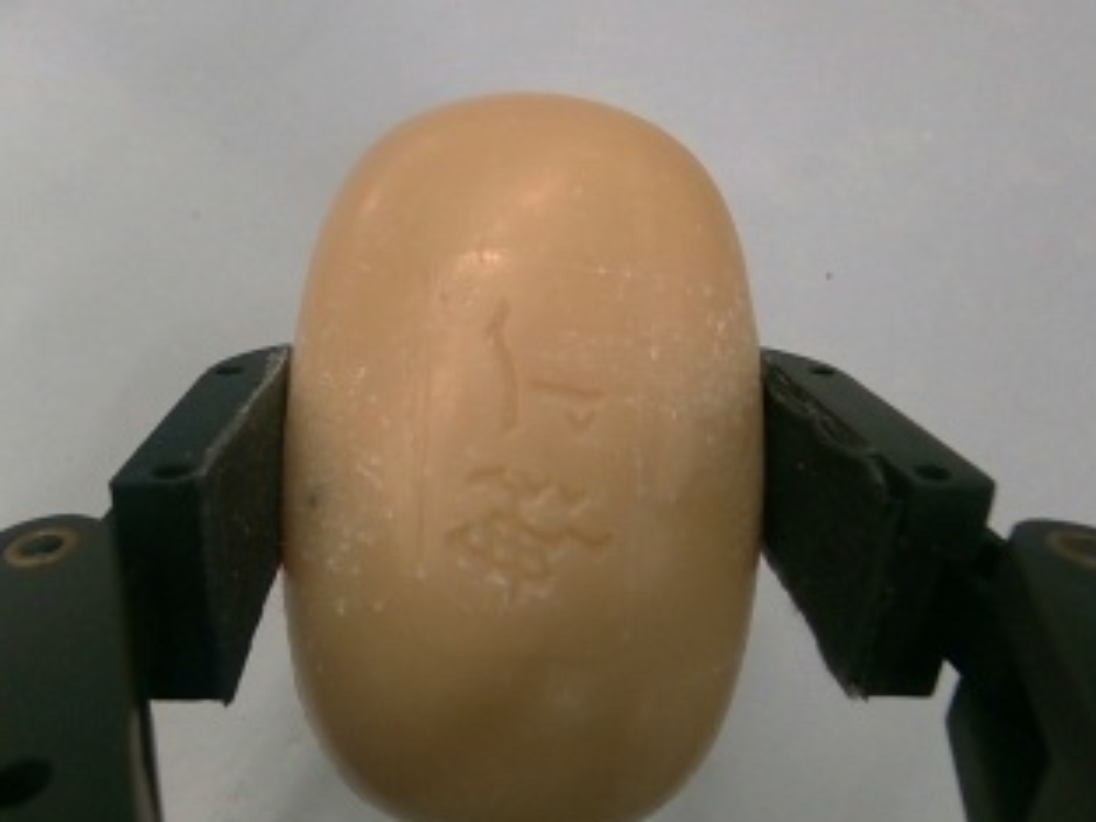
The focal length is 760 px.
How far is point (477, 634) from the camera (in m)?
0.08
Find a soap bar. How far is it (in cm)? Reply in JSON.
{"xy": [523, 431], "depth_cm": 8.1}
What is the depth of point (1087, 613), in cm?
6.2
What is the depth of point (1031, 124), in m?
0.18
